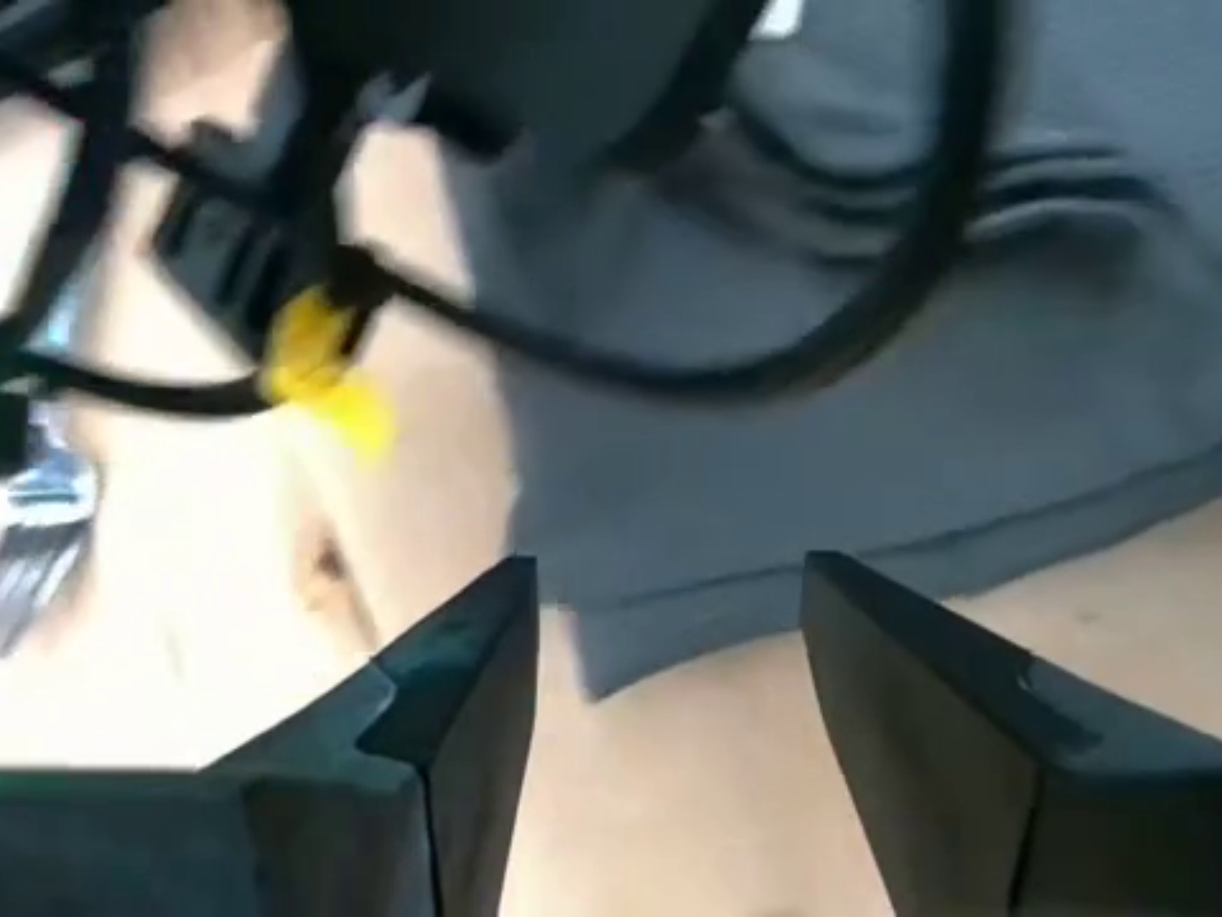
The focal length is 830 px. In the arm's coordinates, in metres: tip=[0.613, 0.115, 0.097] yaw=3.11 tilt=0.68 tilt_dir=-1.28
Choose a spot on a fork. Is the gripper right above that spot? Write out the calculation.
Fork: at (34, 559)
Going straight down, the gripper lands at: (733, 641)
Gap right in the image ≈ -0.193 m
Gap up in the image ≈ 0.023 m
Image right, in the arm's axes = (cos(yaw), sin(yaw)) = (cos(3.11), sin(3.11)) = (-1.000, 0.032)
Image up, in the arm's axes = (-sin(yaw), cos(yaw)) = (-0.032, -1.000)
Move = gap right * image right + gap up * image up = -0.193 * (-1.000, 0.032) + 0.023 * (-0.032, -1.000) = (0.192, -0.029) m
Target = tip + move = (0.613, 0.115) + (0.192, -0.029) = (0.805, 0.086) m
Distance to move = sqrt(0.192^2 + (-0.029)^2) = 0.194 m
Lined up (within 0.02 m)? 0.194 >= 0.02, so no
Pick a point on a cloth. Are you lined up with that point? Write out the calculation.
Cloth: at (1144, 355)
Going straight down, the gripper lands at: (733, 641)
Gap right in the image ≈ 0.097 m
Gap up in the image ≈ 0.064 m
Image right, in the arm's axes = (cos(yaw), sin(yaw)) = (cos(3.11), sin(3.11)) = (-1.000, 0.032)
Image up, in the arm's axes = (-sin(yaw), cos(yaw)) = (-0.032, -1.000)
Move = gap right * image right + gap up * image up = 0.097 * (-1.000, 0.032) + 0.064 * (-0.032, -1.000) = (-0.099, -0.061) m
Target = tip + move = (0.613, 0.115) + (-0.099, -0.061) = (0.514, 0.054) m
Distance to move = sqrt((-0.099)^2 + (-0.061)^2) = 0.116 m
Lined up (within 0.02 m)? 0.116 >= 0.02, so no
